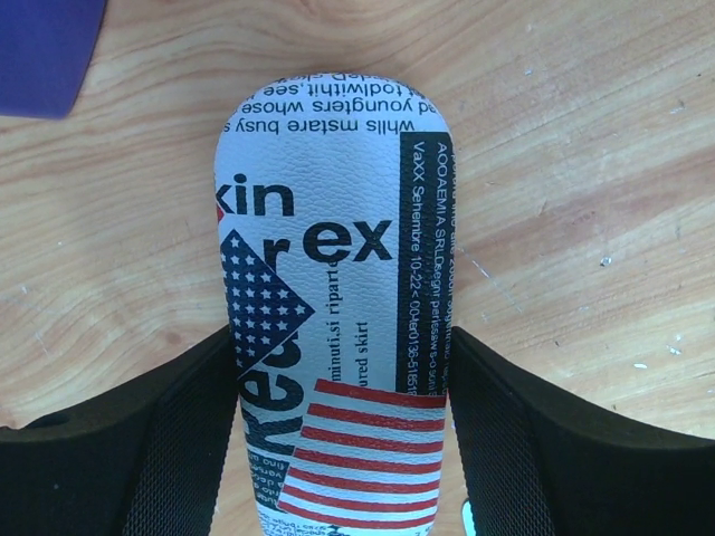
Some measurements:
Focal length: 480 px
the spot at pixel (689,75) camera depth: 0.128 m
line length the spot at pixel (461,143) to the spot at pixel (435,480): 0.098 m
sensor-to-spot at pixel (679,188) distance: 0.139 m
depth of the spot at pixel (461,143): 0.139 m
